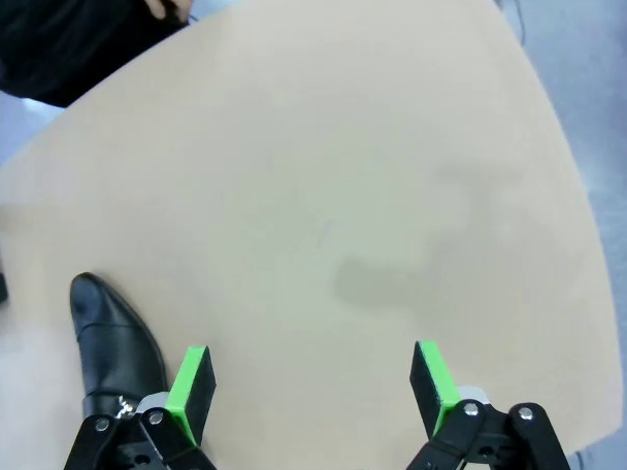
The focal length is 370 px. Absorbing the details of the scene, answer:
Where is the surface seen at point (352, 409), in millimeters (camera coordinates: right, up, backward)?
(38, -169, -335)

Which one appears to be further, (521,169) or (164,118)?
(164,118)

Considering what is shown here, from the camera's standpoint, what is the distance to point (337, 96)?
340 millimetres

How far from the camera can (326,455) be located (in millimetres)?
338

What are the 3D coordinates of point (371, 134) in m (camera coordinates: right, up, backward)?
(0.054, 0.093, -0.334)

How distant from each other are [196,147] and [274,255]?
0.139 meters

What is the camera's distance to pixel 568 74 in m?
1.097

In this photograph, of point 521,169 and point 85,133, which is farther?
point 85,133

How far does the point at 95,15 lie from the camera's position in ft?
1.514

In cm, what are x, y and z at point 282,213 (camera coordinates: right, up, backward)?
(-2.9, 2.0, -35.0)

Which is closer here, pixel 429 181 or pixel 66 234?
pixel 429 181

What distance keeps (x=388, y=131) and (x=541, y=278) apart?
0.200m

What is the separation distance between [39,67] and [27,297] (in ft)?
1.270

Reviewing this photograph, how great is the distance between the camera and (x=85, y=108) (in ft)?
1.314

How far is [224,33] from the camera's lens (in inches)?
14.29

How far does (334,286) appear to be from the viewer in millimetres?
340

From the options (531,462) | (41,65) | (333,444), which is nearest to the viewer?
(531,462)

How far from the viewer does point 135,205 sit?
0.381 meters

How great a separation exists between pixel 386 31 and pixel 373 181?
15.7cm

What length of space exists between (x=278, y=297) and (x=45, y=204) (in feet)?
1.145

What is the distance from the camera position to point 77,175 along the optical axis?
0.400m

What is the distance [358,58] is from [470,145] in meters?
0.137

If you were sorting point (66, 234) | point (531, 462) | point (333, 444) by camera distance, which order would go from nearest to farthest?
point (531, 462), point (333, 444), point (66, 234)
